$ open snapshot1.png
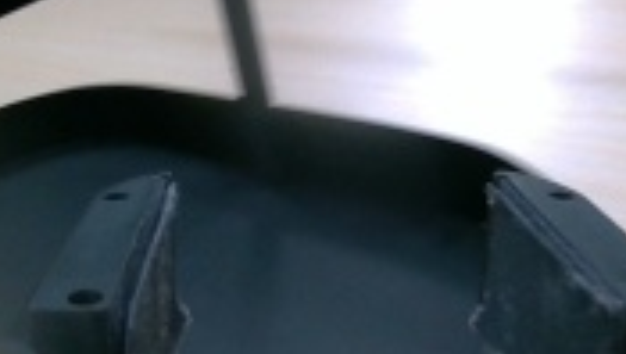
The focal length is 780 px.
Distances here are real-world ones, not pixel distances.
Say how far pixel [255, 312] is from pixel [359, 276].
about 4 cm
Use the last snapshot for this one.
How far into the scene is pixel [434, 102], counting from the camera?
about 36 cm
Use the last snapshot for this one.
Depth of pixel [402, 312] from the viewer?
about 24 cm
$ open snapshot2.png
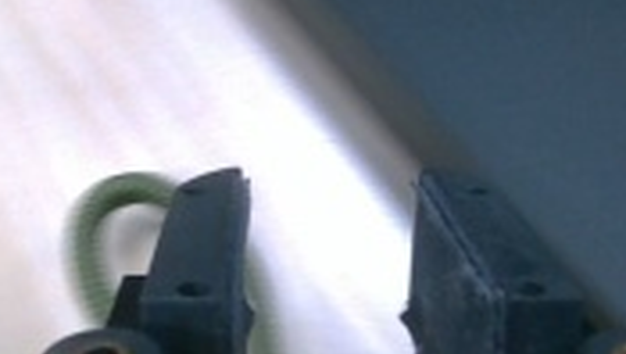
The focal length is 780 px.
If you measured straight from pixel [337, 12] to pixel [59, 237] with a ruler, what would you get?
about 9 cm
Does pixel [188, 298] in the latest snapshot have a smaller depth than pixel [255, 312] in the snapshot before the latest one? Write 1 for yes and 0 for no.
1
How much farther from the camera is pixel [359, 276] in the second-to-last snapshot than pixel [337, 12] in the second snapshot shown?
6 cm
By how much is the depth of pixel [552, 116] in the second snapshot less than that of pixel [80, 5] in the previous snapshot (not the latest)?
44 cm
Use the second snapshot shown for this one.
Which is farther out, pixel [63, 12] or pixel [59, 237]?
pixel [63, 12]
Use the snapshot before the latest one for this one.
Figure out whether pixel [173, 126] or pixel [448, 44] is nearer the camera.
pixel [173, 126]
